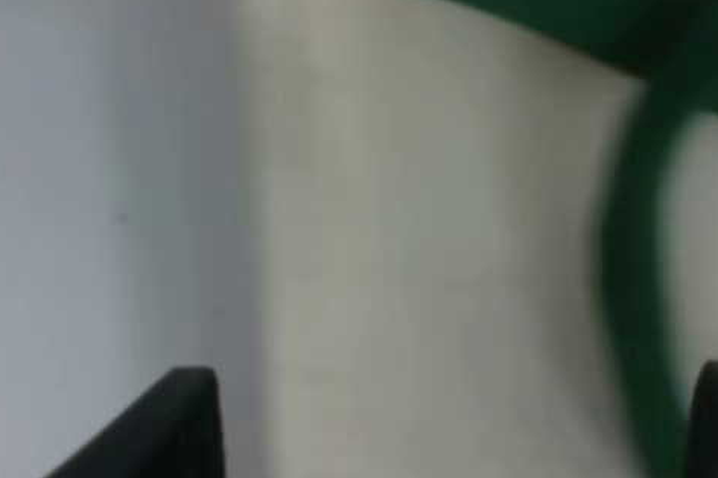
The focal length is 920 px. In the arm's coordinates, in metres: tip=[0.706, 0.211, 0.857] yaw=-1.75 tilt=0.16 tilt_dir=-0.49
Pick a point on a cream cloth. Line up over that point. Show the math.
Cream cloth: at (435, 293)
Where the gripper would land: (417, 208)
Gap right in the picture ~ 0.005 m
Gap up in the picture ~ -0.022 m
Picture right, in the arm's axes = (cos(yaw), sin(yaw)) = (cos(-1.75), sin(-1.75)) = (-0.178, -0.984)
Picture up, in the arm's axes = (-sin(yaw), cos(yaw)) = (0.984, -0.178)
Move = gap right * picture right + gap up * picture up = 0.005 * (-0.178, -0.984) + (-0.022) * (0.984, -0.178) = (-0.023, -0.001) m
New position = tip + move = (0.706, 0.211) + (-0.023, -0.001) = (0.683, 0.210) m
Distance to move = sqrt((-0.023)**2 + (-0.001)**2) = 0.023 m
Lined up before moving (within 0.02 m)? 0.023 >= 0.02, so no
